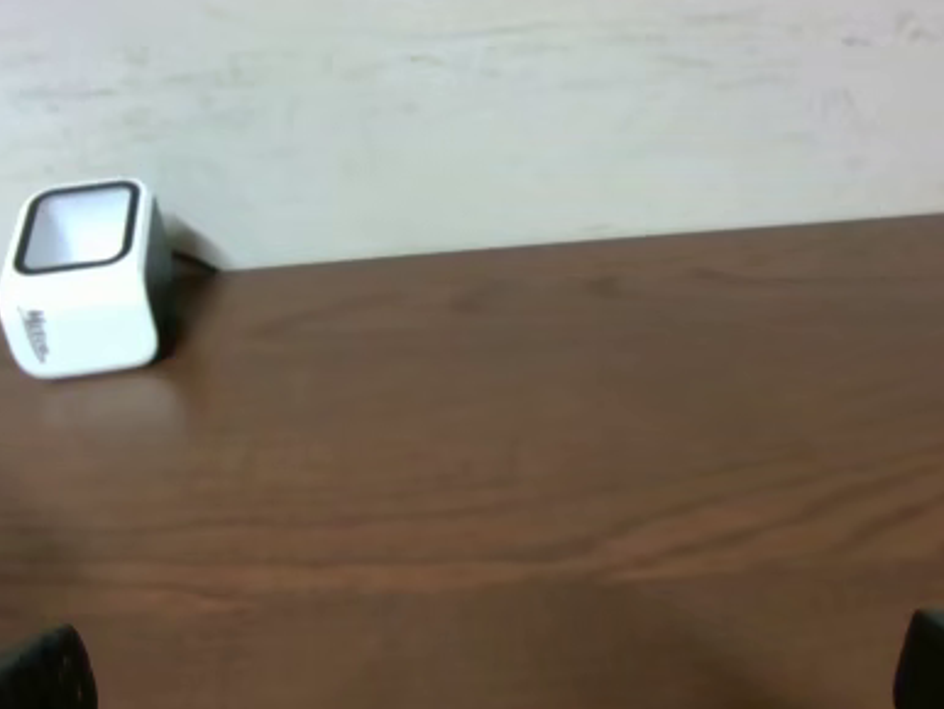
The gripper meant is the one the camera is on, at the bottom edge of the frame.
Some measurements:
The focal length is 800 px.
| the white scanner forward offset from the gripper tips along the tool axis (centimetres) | 37.1 |
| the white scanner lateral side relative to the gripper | left |
